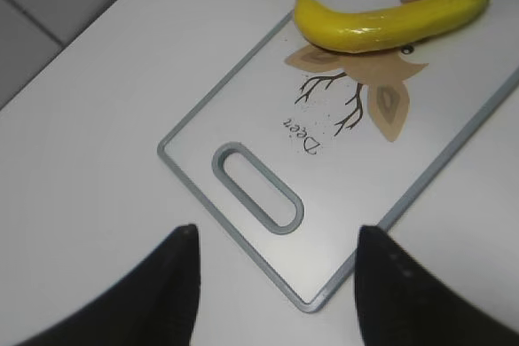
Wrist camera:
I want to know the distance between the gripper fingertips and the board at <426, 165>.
28.9 cm
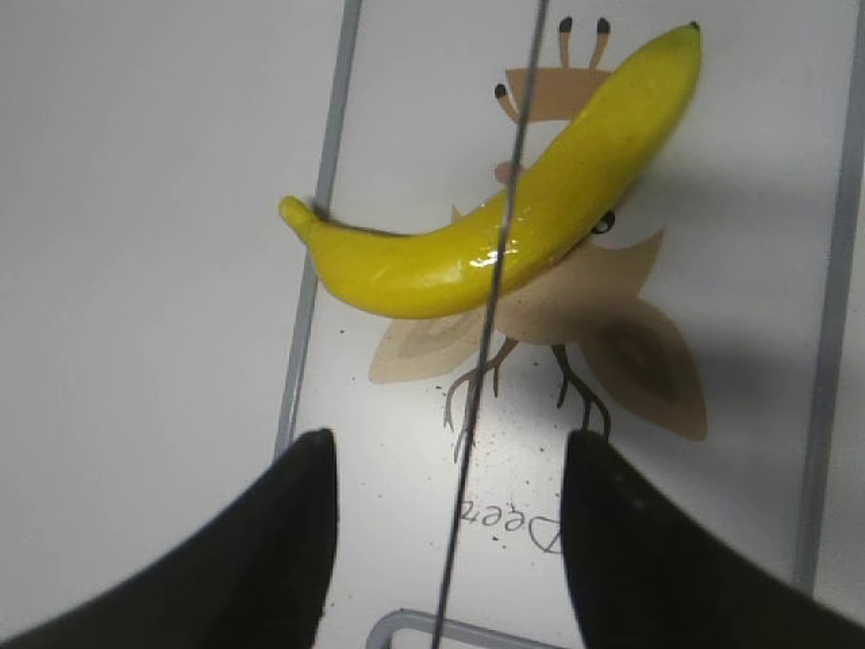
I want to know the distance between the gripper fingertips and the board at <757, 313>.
19.1 cm
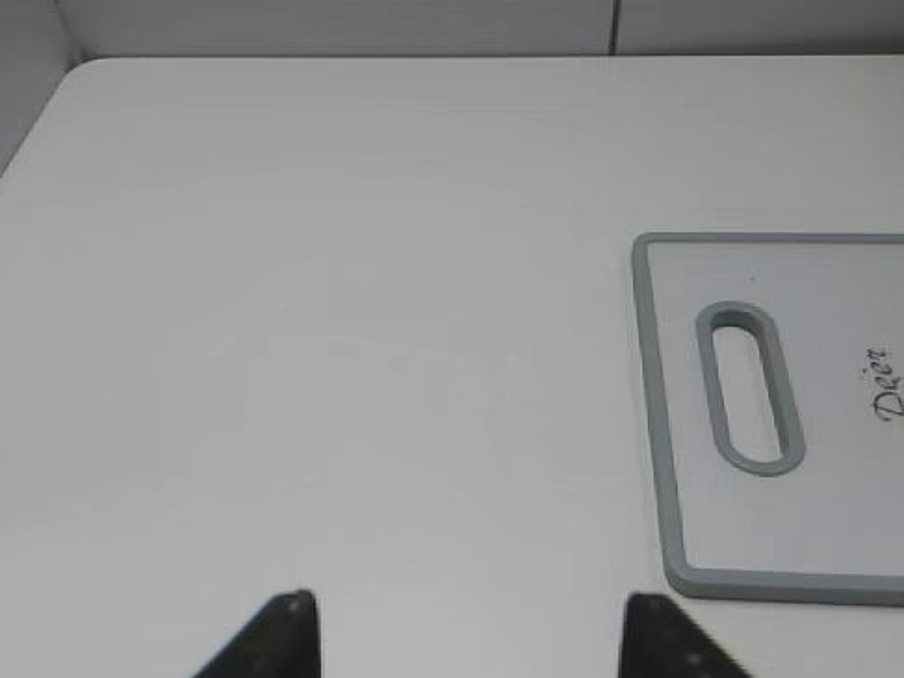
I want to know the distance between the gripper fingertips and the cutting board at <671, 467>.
30.6 cm
